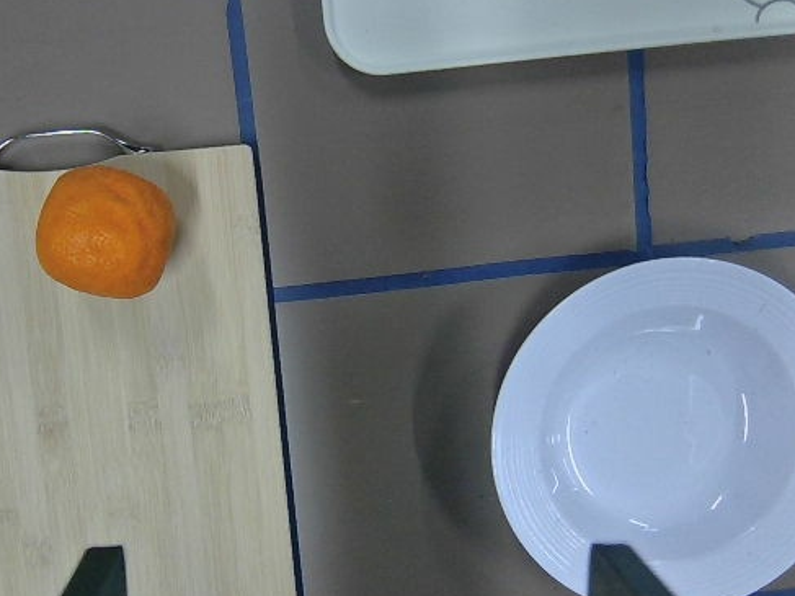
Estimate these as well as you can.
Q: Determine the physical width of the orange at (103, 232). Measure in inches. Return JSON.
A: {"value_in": 3}
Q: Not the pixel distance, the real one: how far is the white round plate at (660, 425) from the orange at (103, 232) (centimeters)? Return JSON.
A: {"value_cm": 36}
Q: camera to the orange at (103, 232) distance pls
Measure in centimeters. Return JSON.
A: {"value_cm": 39}
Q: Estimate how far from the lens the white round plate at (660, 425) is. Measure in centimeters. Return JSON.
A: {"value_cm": 48}
